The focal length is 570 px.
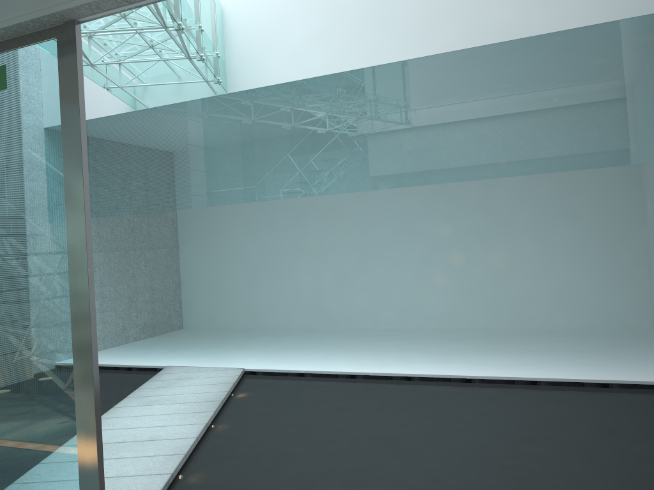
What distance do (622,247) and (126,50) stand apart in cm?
545

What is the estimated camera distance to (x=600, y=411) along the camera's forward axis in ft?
12.1

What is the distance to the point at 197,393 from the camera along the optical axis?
179 inches

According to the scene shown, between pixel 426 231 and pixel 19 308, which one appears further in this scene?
pixel 426 231

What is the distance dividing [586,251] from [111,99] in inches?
215

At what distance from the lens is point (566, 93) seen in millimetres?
4304

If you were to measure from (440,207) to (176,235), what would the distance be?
3.95 meters

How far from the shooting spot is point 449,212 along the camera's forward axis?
6.93 meters

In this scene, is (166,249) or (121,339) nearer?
(121,339)

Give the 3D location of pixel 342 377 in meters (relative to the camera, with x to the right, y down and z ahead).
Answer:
(0.13, 1.34, 5.00)

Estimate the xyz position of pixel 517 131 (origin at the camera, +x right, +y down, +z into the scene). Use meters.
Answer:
(1.50, -0.74, 4.44)

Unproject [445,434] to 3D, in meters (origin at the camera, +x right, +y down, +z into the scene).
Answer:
(0.72, 1.27, 3.44)

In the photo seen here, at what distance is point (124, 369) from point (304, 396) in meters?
2.45

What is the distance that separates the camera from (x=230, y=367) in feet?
17.9

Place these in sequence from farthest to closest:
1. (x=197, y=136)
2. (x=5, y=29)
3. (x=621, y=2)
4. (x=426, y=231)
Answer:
(x=426, y=231) > (x=197, y=136) > (x=621, y=2) > (x=5, y=29)

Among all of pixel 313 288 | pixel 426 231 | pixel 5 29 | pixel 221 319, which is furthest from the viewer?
pixel 221 319

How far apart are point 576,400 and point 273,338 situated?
3.92 metres

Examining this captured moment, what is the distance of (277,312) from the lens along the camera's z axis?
7.84 meters

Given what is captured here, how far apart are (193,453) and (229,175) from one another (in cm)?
278

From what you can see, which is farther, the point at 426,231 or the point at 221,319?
the point at 221,319

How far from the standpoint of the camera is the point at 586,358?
16.1 feet

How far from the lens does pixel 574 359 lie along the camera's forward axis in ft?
16.1

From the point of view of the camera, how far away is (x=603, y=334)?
5950 mm
